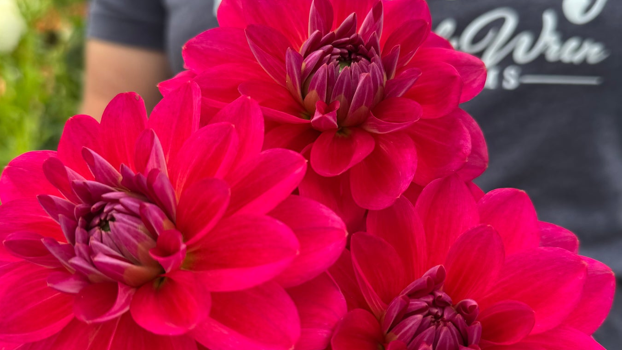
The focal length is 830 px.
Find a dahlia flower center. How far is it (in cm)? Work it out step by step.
Pixel: (113, 223)
Endpoints: (40, 203), (181, 236)
Apparent size = √((181 - 40)² + (236 - 203)²) = 145 px
Actual size ≈ 5.5 cm
Depth = focal length × actual size / apparent size = 830 × 5.5 / 145 = 31.5 cm
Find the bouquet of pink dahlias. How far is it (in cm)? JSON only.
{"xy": [310, 312], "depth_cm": 30.6}
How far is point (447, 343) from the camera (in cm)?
31.8
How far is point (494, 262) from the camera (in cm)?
32.7
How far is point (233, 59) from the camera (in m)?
0.37
